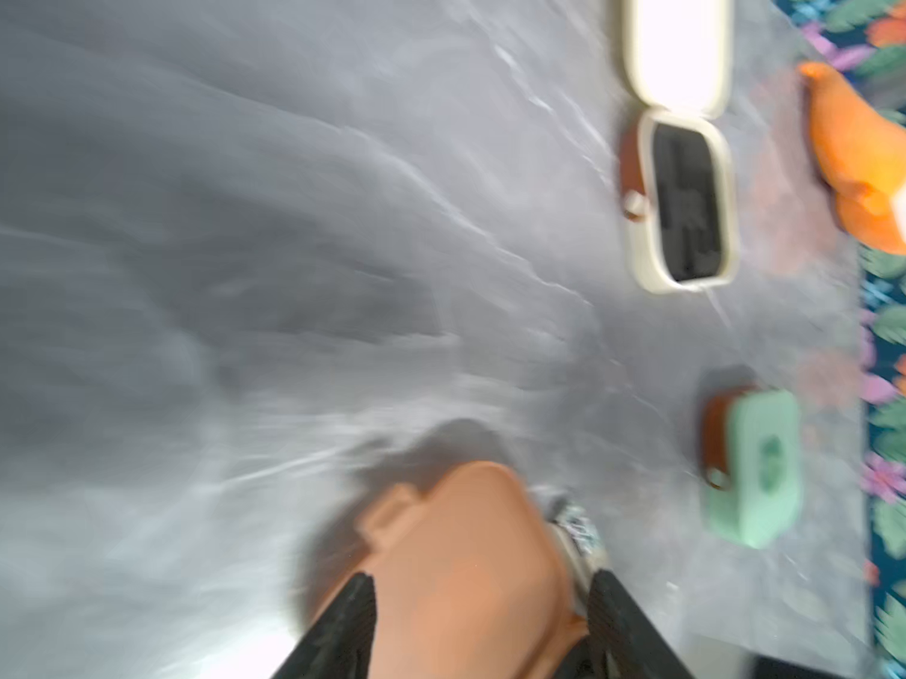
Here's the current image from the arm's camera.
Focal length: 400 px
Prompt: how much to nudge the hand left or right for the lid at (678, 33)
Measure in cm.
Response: From here, 12.7 cm to the right.

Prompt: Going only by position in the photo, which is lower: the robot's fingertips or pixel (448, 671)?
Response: Pixel (448, 671) is lower in the photo.

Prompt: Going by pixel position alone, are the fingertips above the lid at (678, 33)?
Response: No.

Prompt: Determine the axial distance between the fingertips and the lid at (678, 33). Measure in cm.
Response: About 26.9 cm along the axis.

